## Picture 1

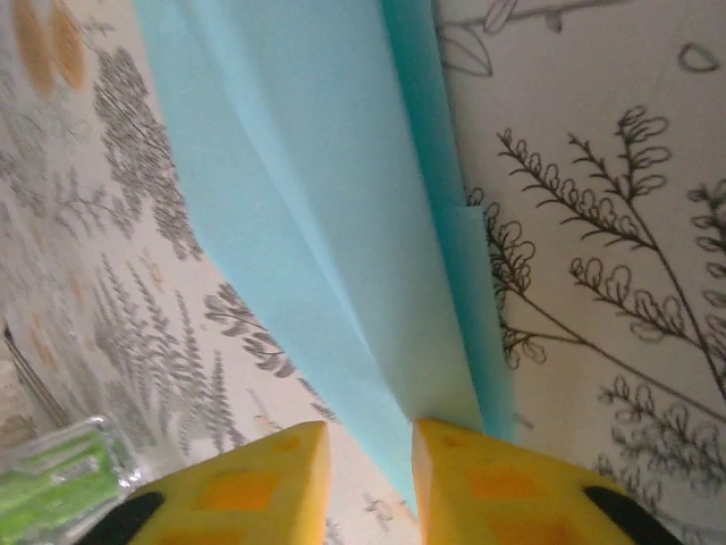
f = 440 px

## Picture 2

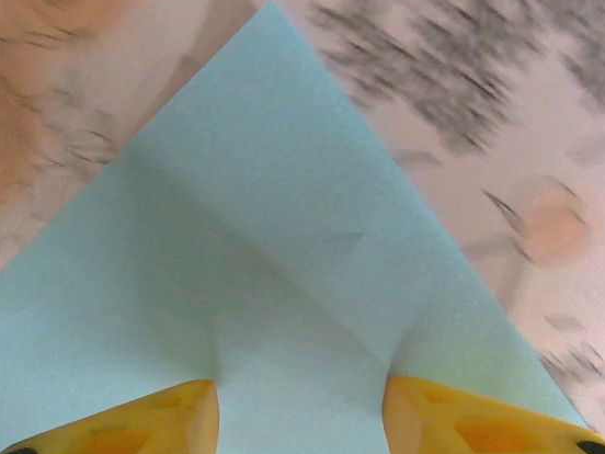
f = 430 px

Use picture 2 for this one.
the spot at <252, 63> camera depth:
7.5 centimetres
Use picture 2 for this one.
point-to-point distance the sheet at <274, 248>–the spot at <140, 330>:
3.9 centimetres
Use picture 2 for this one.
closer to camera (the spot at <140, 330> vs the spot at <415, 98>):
the spot at <415, 98>
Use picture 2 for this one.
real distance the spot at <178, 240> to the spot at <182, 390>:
3.0 centimetres
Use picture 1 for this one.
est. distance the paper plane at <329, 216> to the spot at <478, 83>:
3.8 centimetres
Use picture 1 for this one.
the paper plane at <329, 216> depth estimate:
9.0 centimetres
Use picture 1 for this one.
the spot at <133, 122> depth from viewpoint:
14.7 centimetres
